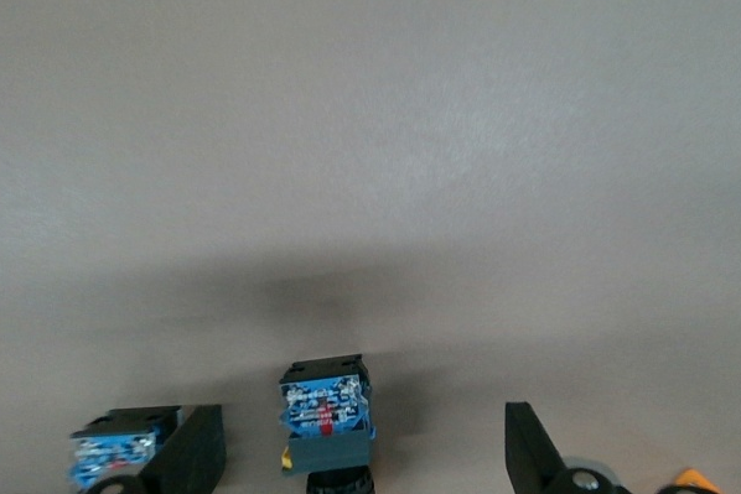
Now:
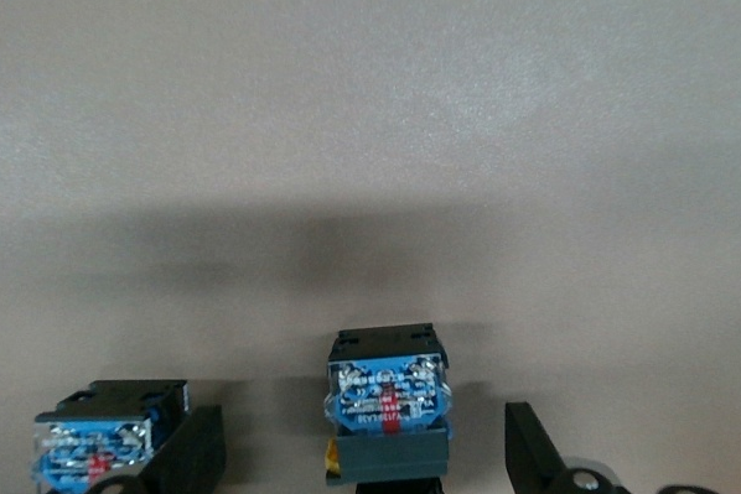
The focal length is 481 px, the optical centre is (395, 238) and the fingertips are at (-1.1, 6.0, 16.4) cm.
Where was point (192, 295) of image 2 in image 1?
[181, 340]
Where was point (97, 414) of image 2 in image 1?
[114, 430]
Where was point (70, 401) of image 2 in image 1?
[93, 424]
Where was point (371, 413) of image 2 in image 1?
[311, 420]
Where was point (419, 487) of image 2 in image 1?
[350, 474]
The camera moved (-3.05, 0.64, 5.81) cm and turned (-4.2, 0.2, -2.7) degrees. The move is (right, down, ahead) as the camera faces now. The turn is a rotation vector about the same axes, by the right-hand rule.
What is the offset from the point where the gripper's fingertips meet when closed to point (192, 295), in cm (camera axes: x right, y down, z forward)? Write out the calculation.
Same point in image 1: (181, 340)
Lens distortion: small, but the point shifts too little to triangulate reliably
Depth by eye ≈ 15.8 cm
Right of the camera = (x − centre x) × depth ÷ focal length = (192 − 395) × 15.8 ÷ 481 = -6.7 cm
Down from the camera = (y − centre y) × depth ÷ focal length = (295 − 238) × 15.8 ÷ 481 = 1.9 cm
From the fingertips = (right, down, depth) − fingertips = (-6.7, 1.9, 15.8) − (-1.1, 6.0, 16.4) = (-5.6, -4.1, -0.6) cm
If I closed now, would that point be between the fingertips? no
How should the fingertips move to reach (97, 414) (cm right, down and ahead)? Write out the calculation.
Same point in image 1: (114, 430)
Lens distortion: small
With the camera's turn undone = (114, 430) rotated by (4.2, -0.2, 2.7) degrees = (111, 378)
Parallax in y = 378 − 414 = -36 px
Pixels from centre = 378 − 238 = 140 px
Depth = (focal length × move down − pixels from centre × move ahead) ÷ parallax = (481 × 0.64 − 140 × 5.81) ÷ (-36) = (307.84 − 813.4) ÷ (-36) = -505.56 ÷ (-36) = 14.0 cm
Right of the camera = (x − centre x) × depth ÷ focal length = (97 − 395) × 14.0 ÷ 481 = -8.7 cm
Down from the camera = (y − centre y) × depth ÷ focal length = (414 − 238) × 14.0 ÷ 481 = 5.1 cm
From the fingertips = (right, down, depth) − fingertips = (-8.7, 5.1, 14.0) − (-1.1, 6.0, 16.4) = (-7.6, -0.9, -2.4) cm
If I closed now, would that point be between the fingertips? no
